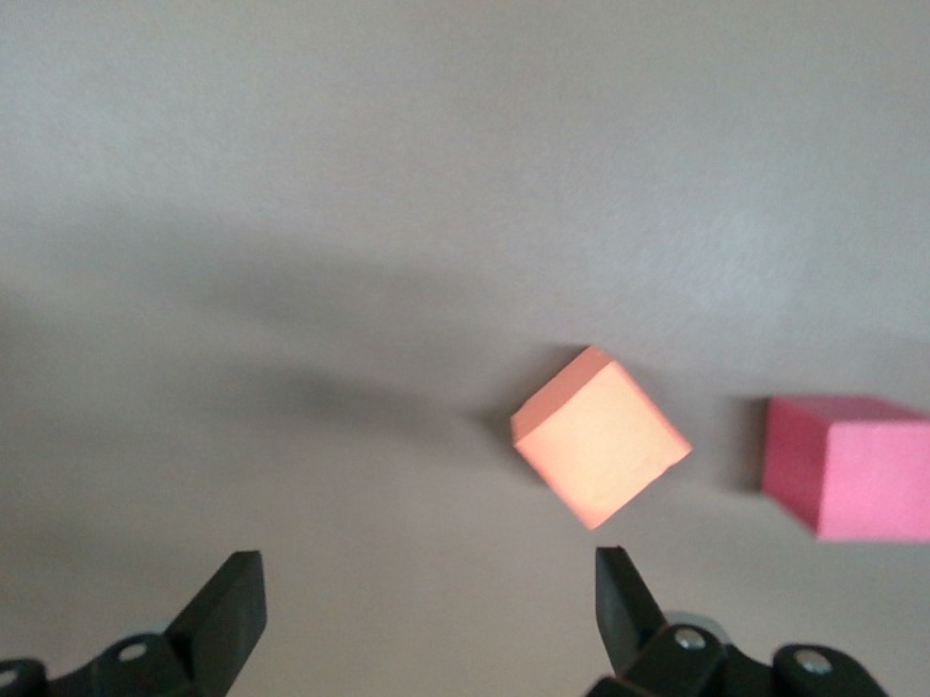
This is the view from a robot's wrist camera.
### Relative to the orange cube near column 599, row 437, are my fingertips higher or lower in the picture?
lower

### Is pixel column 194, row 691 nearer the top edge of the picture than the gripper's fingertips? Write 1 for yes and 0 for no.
0

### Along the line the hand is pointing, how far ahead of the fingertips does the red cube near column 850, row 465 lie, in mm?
101

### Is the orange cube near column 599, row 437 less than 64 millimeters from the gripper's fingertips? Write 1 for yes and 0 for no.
0

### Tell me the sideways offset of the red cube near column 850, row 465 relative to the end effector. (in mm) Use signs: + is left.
-195

